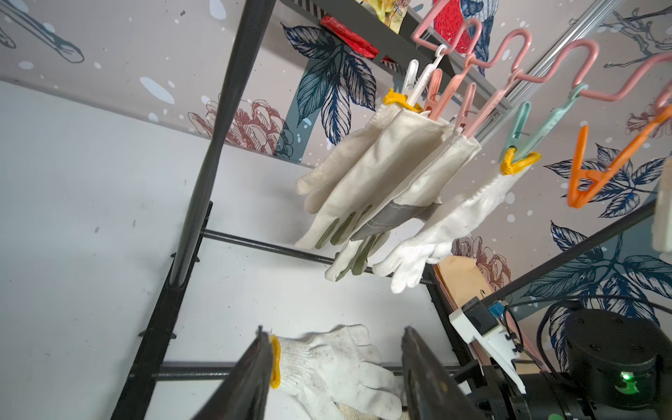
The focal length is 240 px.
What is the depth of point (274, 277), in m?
0.42
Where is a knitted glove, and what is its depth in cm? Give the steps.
Location: (460, 215)
Edge pixels: (392, 277), (508, 175)
Size in pixels = √((508 - 392)² + (277 - 175)²) = 154 px
Actual size ≈ 16.2 cm
Distance from the camera = focal length × actual size / size in pixels = 240 × 16.2 / 154 = 25.2 cm
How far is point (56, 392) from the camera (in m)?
0.22
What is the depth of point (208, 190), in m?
0.21
